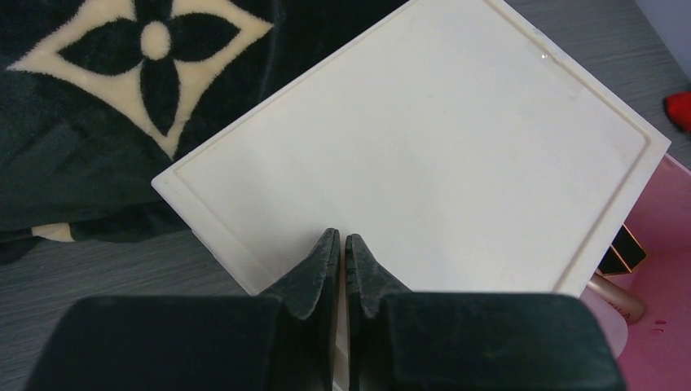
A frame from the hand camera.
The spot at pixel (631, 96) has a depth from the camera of 0.567 m.
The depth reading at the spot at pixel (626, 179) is 0.192 m.
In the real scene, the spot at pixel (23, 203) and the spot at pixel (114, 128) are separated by 0.098 m, point to point.
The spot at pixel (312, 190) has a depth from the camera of 0.158 m.
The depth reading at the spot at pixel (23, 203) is 0.262 m.
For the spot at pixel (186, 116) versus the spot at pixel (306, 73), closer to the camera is the spot at pixel (306, 73).
